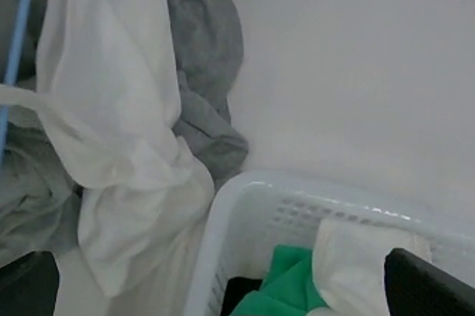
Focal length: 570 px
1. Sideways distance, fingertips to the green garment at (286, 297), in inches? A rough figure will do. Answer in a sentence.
Taken left-right from the claw, the green garment at (286, 297) is located 2 inches to the right.
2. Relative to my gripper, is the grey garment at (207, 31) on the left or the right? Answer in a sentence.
Relative to my fingers, the grey garment at (207, 31) is on my left.
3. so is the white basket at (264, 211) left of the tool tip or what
no
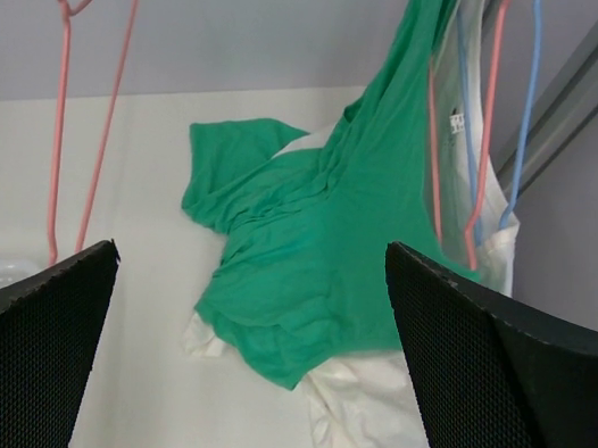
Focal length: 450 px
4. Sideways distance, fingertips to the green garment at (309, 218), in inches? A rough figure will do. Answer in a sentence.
Taken left-right from the claw, the green garment at (309, 218) is located 3 inches to the right.
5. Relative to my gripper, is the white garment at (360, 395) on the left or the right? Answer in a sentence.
Relative to my fingers, the white garment at (360, 395) is on my right.
